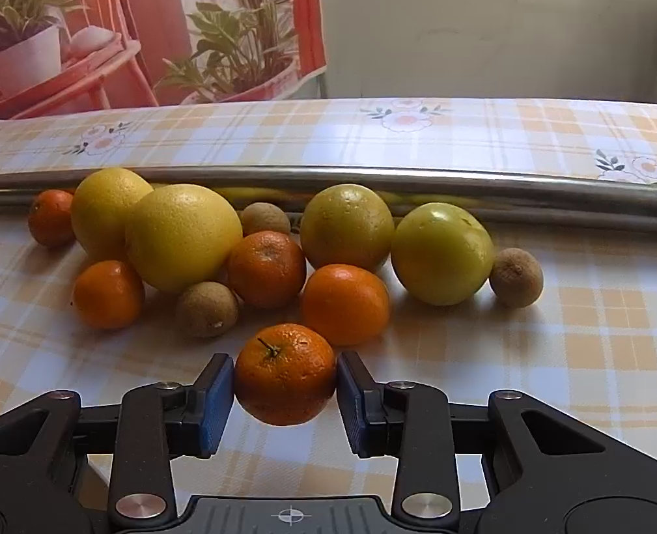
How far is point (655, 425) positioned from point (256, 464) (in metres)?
0.169

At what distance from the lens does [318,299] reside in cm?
20.3

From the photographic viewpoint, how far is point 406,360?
20.9cm

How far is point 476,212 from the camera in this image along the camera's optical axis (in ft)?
0.833

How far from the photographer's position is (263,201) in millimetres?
277

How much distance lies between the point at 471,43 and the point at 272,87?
0.573 metres

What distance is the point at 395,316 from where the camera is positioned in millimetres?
227

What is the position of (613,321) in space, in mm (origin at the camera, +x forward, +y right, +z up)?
(206, 138, -27)

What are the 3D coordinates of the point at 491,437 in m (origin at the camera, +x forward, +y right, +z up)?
(0.087, 0.032, -0.033)

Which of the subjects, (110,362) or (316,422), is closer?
(316,422)

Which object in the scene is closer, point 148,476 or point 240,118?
point 148,476

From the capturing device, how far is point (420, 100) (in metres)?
0.396

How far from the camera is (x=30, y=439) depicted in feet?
0.244

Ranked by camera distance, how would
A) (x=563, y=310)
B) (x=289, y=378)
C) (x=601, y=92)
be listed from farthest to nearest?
(x=601, y=92) → (x=563, y=310) → (x=289, y=378)

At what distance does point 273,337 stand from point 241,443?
78 millimetres

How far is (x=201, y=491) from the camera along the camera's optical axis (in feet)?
0.567

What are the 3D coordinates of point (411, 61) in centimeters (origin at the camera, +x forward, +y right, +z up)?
(125.3, 23.9, 56.5)

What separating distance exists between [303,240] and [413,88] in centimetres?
121.6

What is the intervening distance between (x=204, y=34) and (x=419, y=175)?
2.639ft

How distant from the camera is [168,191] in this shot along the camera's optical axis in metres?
0.227

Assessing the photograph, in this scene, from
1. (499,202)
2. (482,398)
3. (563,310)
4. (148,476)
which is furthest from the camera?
(499,202)

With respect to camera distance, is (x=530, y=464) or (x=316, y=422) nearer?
(x=530, y=464)

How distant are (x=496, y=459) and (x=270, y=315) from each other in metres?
0.166
